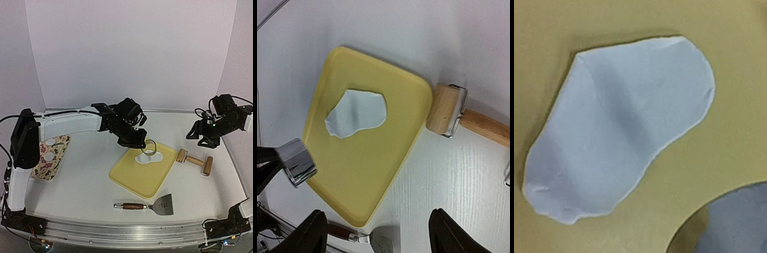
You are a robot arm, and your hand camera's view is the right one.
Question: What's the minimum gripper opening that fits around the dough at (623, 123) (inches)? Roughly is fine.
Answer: 3

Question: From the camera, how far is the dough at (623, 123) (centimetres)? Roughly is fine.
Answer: 21

